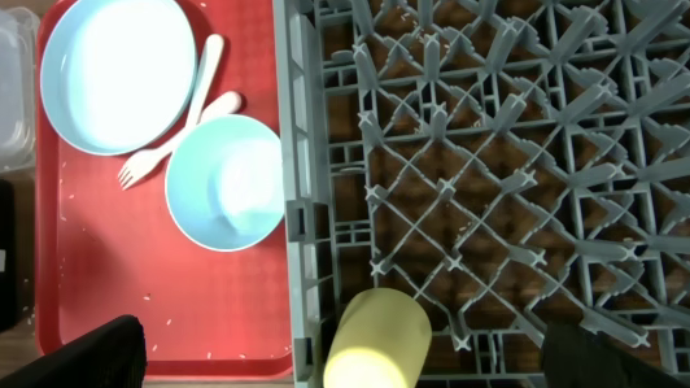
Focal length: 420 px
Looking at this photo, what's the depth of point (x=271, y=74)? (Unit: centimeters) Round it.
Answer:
About 41 centimeters from the camera.
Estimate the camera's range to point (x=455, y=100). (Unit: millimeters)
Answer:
Approximately 368 millimeters.
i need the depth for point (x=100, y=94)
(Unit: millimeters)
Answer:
The camera is 448 millimeters from point (x=100, y=94).
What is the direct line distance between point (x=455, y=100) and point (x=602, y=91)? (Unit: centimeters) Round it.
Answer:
I'd say 12 centimeters.
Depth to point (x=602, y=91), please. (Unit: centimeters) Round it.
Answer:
I'd estimate 27 centimeters.
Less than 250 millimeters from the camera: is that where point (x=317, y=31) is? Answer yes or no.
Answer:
No
